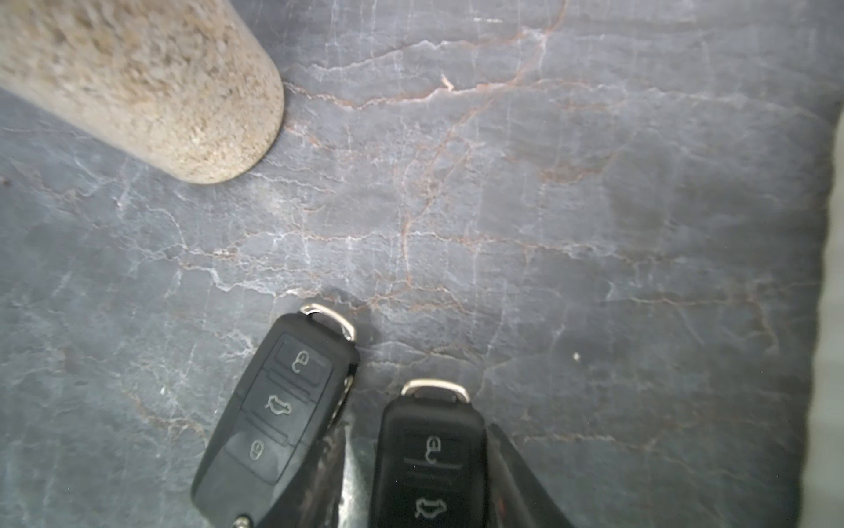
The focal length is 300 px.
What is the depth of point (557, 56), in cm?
11.6
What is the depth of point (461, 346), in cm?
10.3
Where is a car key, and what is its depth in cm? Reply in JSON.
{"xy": [429, 488], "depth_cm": 8.2}
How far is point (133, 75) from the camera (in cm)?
7.4
